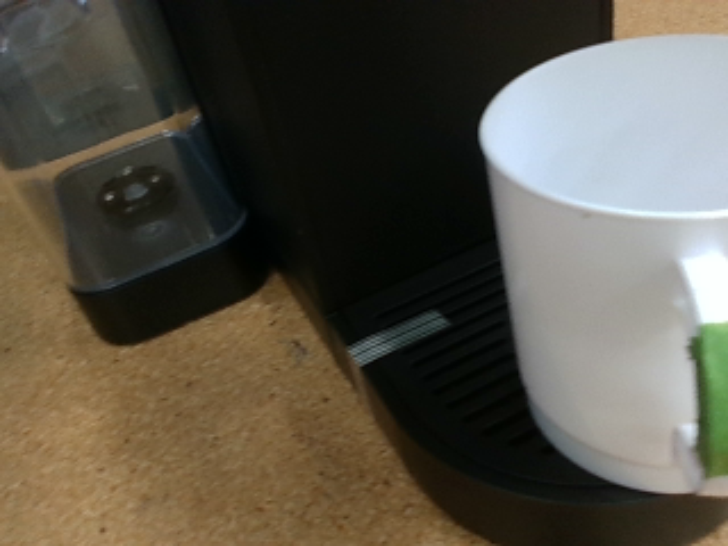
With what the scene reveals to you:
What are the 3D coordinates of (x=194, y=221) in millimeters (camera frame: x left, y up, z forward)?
(71, 20, 274)

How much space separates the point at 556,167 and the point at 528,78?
0.90 inches

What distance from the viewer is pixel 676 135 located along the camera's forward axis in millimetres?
166

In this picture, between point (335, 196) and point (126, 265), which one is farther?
point (126, 265)

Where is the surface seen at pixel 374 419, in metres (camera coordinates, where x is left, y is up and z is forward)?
(0.000, -0.048, 0.224)

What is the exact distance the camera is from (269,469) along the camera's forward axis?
0.224 metres

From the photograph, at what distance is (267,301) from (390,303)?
7.7 cm

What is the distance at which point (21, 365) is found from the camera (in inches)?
11.30

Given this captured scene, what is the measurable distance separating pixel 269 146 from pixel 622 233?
0.112m

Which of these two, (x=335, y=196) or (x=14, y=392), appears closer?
(x=335, y=196)

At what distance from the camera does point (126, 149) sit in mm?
250

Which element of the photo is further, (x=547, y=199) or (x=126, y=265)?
(x=126, y=265)

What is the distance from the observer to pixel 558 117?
0.164 m

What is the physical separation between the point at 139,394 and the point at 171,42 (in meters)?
0.128

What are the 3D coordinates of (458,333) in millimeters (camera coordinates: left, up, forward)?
(-26, -19, 215)

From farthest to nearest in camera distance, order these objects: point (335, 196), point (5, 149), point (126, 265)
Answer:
point (126, 265), point (5, 149), point (335, 196)

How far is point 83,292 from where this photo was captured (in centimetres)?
27.1

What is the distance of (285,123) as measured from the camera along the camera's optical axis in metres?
0.192

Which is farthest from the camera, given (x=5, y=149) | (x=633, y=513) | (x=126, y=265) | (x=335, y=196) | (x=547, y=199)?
(x=126, y=265)

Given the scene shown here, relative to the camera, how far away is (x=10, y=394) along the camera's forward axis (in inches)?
10.81

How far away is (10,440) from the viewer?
0.256m

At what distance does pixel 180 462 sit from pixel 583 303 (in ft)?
0.510

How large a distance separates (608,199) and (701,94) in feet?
0.102
